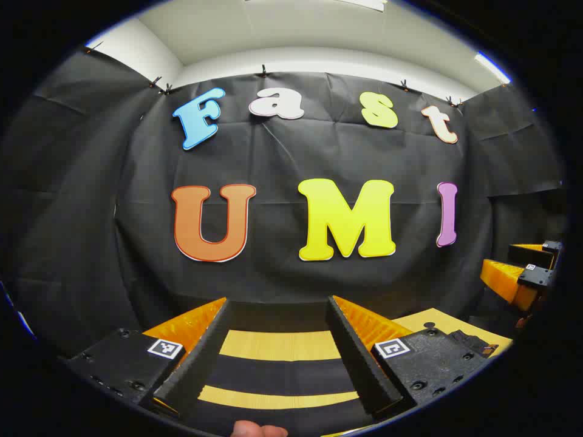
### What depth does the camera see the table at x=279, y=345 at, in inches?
Approx. 19.9 in.

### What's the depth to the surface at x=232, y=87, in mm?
Approx. 607 mm.

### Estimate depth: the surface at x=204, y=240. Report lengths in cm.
Approx. 56.5 cm.

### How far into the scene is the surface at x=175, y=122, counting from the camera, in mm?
Approx. 590 mm.

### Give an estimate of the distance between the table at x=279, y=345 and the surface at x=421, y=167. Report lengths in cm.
Approx. 85.1 cm.

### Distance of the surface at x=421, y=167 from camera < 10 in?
No.

